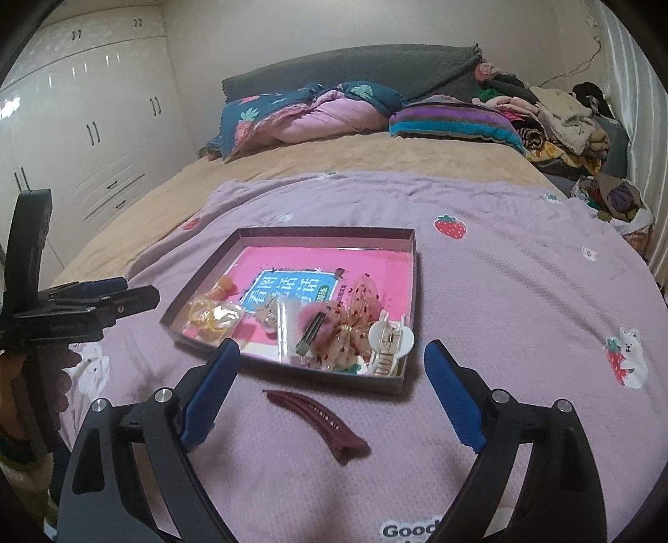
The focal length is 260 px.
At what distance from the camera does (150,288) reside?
0.16 metres

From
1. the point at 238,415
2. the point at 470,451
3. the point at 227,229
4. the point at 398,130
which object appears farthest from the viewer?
the point at 398,130

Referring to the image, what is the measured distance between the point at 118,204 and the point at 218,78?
5.037 ft

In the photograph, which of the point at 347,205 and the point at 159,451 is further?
the point at 347,205

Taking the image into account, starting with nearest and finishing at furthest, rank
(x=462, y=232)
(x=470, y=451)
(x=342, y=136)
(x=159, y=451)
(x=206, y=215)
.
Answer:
(x=159, y=451) < (x=470, y=451) < (x=462, y=232) < (x=206, y=215) < (x=342, y=136)

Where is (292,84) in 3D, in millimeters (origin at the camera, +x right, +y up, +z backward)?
(-314, 1526, -1625)

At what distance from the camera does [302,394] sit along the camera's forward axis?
0.22 metres

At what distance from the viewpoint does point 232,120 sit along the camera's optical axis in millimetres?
1136

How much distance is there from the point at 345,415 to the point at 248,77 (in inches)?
97.35

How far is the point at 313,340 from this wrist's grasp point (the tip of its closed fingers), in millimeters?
111

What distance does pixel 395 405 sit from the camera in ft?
0.67

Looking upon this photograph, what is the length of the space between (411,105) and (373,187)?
0.79 meters

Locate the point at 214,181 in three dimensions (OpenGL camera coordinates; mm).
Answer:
(-490, 388, -944)

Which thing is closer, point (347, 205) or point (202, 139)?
point (347, 205)

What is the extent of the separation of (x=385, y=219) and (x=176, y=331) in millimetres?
373

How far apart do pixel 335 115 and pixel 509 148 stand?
2.720ft

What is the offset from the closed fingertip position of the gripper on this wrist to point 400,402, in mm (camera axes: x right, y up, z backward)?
(61, -79, -77)

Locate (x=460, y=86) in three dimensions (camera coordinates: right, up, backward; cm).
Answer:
(93.6, 136.6, -130.7)

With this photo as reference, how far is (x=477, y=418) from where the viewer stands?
2.49 inches

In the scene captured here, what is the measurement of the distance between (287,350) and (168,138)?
2.87 metres

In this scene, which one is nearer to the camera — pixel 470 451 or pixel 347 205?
pixel 470 451

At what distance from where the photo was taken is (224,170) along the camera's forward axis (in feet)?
3.54

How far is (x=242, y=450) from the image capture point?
18.5cm

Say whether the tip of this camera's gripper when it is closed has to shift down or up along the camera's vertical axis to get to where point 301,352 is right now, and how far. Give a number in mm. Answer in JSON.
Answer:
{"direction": "down", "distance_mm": 37}

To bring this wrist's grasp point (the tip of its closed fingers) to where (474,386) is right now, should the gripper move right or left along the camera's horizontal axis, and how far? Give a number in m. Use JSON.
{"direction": "right", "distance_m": 0.050}

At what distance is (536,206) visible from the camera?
41.2 cm

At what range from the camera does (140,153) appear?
5.714 feet
